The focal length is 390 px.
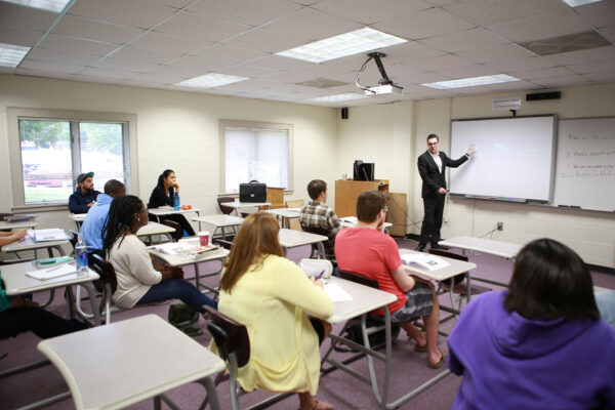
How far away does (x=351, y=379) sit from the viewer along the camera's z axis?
8.79ft

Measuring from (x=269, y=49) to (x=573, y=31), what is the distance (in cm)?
270

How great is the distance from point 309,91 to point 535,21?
3.95m

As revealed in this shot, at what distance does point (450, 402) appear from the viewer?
8.04ft

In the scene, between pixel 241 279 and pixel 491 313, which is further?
pixel 241 279

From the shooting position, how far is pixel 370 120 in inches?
324

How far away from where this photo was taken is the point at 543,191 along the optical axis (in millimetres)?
5977

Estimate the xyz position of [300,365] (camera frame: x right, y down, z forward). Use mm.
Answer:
(-32, 760, 1864)

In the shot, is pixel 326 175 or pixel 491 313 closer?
pixel 491 313

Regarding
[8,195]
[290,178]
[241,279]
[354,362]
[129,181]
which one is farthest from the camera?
[290,178]

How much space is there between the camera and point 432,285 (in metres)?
2.75

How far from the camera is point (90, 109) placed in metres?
5.82

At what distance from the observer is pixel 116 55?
4.26 m

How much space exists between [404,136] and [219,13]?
5.20m

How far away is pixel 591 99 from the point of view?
5.50 m

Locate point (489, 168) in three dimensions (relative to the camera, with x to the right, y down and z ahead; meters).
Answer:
(3.02, -0.60, 6.53)

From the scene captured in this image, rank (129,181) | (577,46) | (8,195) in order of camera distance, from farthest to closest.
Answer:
(129,181) → (8,195) → (577,46)

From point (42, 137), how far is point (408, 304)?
18.5ft

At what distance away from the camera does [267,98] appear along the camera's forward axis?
24.6ft

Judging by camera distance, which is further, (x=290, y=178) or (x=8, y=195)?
(x=290, y=178)

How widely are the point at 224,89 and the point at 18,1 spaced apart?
3793 millimetres

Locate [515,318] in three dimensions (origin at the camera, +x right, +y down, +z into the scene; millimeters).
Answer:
(593, 324, 1125)

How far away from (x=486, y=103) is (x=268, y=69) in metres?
3.81
